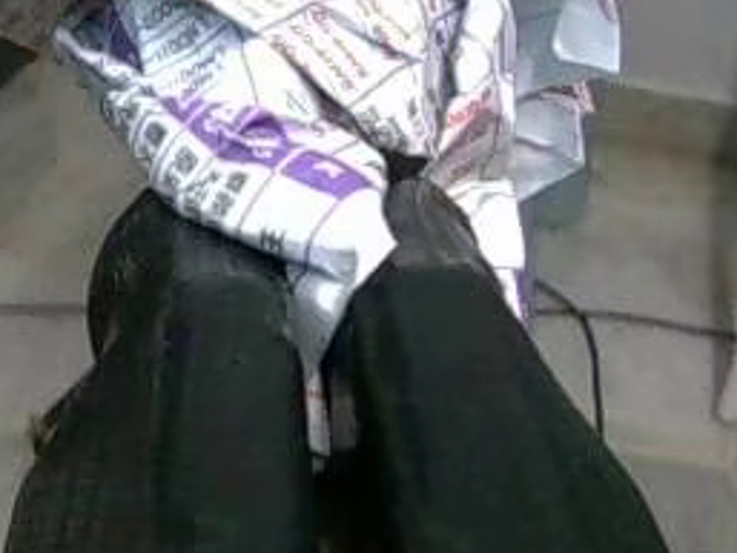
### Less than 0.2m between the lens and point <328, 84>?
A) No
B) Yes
B

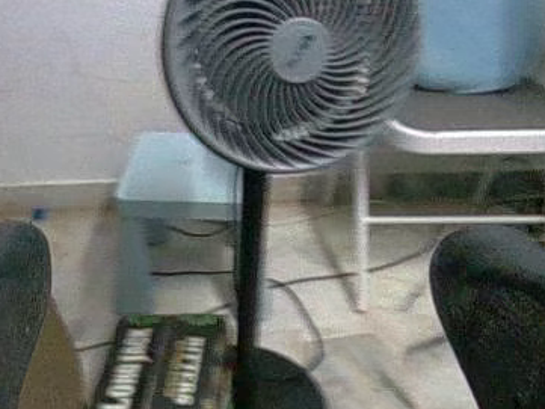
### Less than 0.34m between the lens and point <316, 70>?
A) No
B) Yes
A

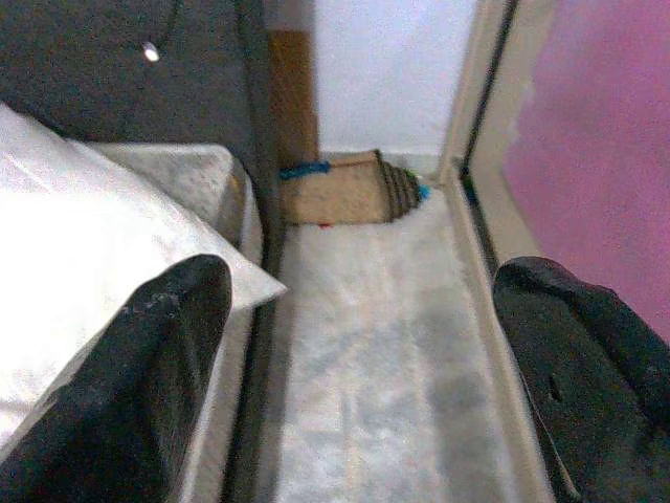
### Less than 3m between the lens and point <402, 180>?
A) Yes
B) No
A

